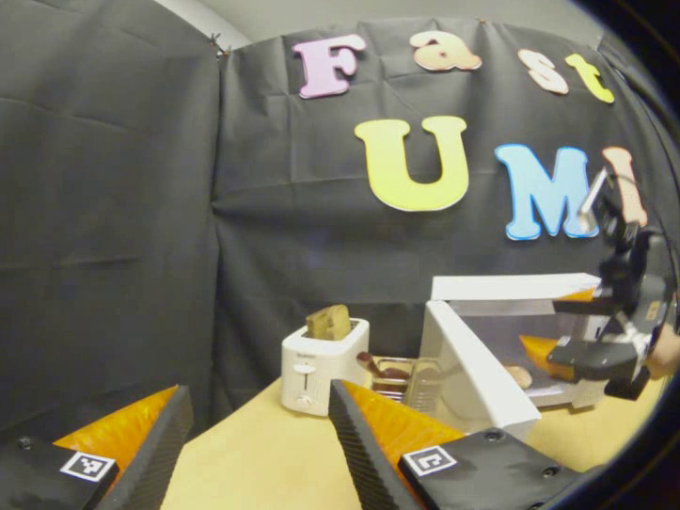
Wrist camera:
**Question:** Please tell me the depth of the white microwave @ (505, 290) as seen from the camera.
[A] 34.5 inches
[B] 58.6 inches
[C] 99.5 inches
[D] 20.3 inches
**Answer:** D

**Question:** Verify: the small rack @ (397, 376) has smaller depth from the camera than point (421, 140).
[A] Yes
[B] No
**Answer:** A

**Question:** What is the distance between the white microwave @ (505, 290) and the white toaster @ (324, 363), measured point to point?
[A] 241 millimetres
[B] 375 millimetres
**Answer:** B

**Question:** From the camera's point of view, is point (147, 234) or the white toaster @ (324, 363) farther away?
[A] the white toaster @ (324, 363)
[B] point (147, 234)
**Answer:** B

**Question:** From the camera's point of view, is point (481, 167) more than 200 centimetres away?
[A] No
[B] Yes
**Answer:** A

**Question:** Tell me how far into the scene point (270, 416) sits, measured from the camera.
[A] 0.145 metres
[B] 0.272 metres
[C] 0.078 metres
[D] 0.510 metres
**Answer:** D

